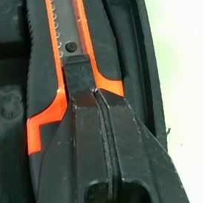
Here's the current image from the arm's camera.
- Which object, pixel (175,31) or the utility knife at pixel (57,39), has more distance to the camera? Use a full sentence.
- Given pixel (175,31) and the utility knife at pixel (57,39), the farther one from the lens is pixel (175,31).
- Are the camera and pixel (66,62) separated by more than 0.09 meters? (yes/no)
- yes
